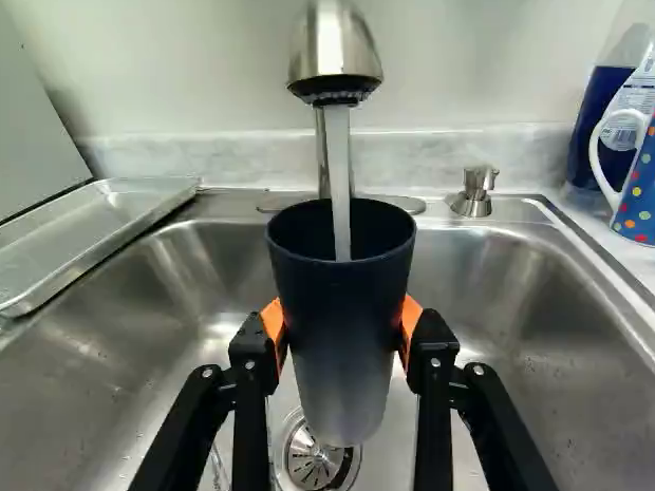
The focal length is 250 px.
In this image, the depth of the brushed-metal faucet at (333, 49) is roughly 0.122 meters.
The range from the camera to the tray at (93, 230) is 0.392 meters.
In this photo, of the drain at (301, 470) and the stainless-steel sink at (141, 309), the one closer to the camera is the drain.
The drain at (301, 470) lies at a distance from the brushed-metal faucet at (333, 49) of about 0.417 meters.
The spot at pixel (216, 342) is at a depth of 0.437 meters.
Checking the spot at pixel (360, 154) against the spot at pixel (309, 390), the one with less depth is the spot at pixel (309, 390).
